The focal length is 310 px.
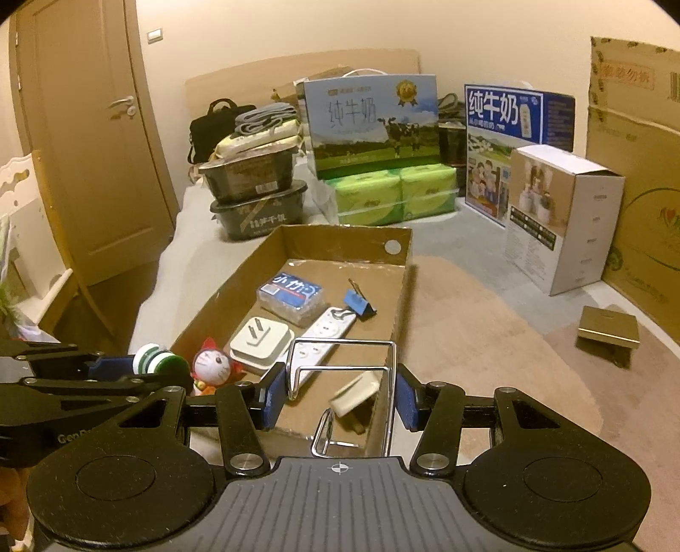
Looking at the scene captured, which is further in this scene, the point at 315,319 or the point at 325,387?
the point at 315,319

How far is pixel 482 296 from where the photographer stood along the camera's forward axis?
1.345 feet

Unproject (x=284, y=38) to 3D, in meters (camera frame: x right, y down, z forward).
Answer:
(-0.288, -1.353, 1.264)

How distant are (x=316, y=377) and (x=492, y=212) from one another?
498 mm

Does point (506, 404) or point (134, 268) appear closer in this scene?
point (506, 404)

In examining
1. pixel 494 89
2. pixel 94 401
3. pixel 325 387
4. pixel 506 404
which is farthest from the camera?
pixel 494 89

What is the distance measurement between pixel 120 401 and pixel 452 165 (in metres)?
0.74

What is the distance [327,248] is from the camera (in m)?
0.51

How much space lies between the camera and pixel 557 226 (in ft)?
1.11

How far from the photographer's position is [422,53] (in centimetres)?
145.5

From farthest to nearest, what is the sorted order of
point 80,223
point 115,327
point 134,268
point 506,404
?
1. point 134,268
2. point 80,223
3. point 115,327
4. point 506,404

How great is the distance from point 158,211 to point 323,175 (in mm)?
1450

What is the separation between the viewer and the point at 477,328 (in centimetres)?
36.2

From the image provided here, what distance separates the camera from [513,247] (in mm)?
455

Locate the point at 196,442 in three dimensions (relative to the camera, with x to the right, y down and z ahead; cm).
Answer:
(-13.4, 14.0, 25.5)

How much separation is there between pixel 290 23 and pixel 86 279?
1999mm

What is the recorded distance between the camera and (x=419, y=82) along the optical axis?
20.50 inches

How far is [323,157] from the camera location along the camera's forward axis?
0.57 meters

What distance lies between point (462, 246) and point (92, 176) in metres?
1.92

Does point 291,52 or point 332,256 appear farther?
point 291,52

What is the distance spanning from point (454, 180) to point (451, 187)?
0.060 ft

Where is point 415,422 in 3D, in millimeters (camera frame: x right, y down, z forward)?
(25, 41, 94)

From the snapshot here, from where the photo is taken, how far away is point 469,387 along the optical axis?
29.6 cm
